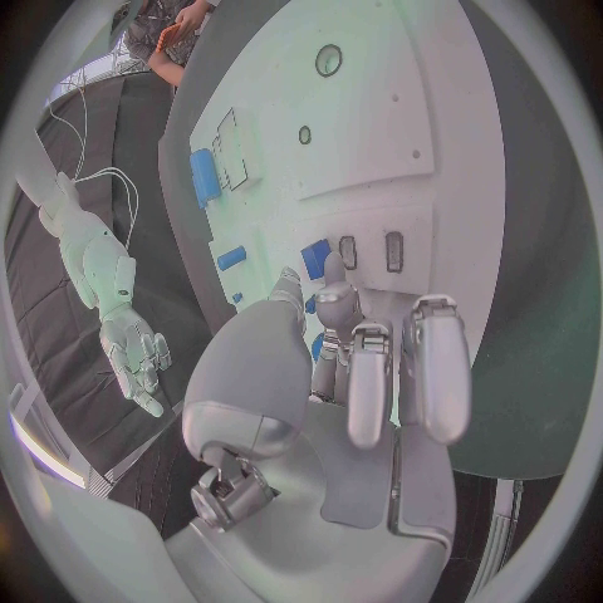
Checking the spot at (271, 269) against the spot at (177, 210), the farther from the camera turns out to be the spot at (177, 210).
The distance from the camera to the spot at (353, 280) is 14 centimetres.
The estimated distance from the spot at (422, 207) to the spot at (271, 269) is 18 centimetres.
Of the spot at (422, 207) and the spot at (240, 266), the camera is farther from the spot at (240, 266).
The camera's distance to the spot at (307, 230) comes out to 15 centimetres.
